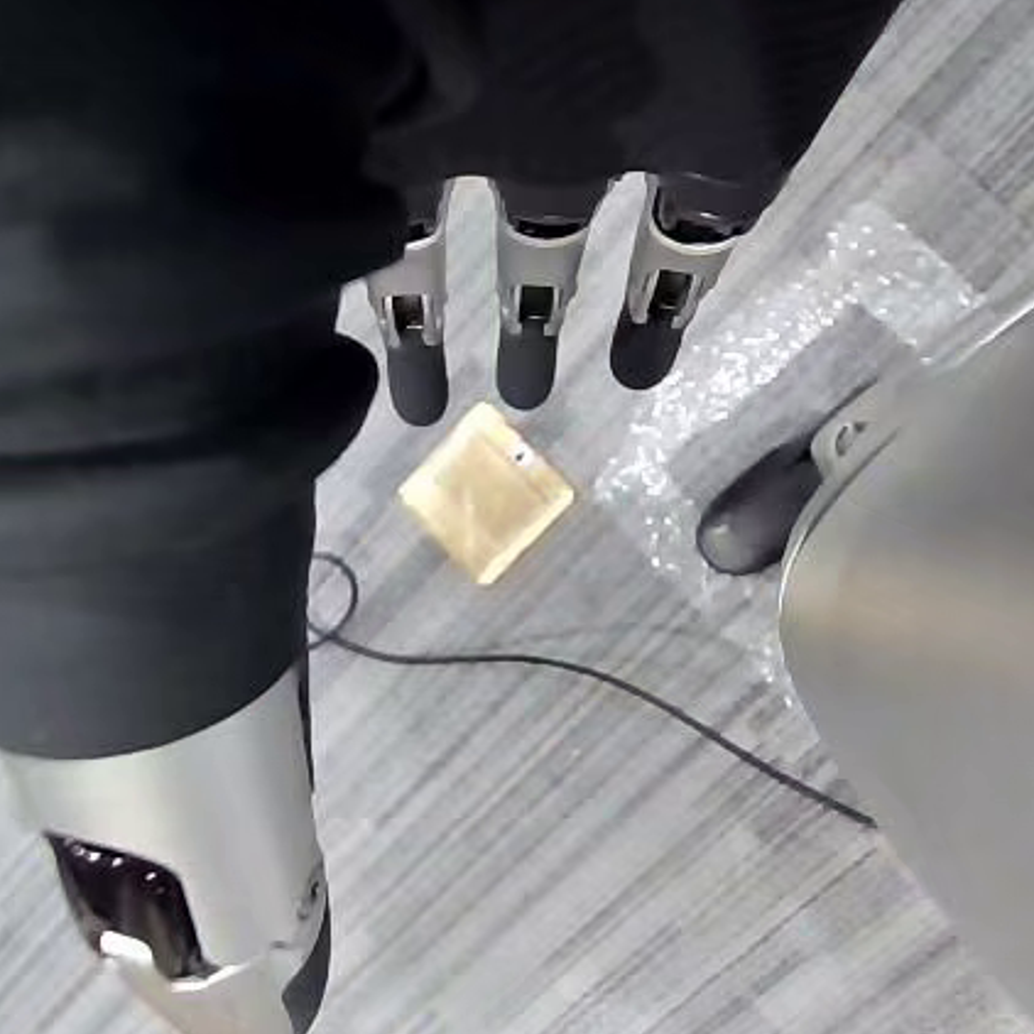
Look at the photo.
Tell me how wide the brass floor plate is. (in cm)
11.2cm
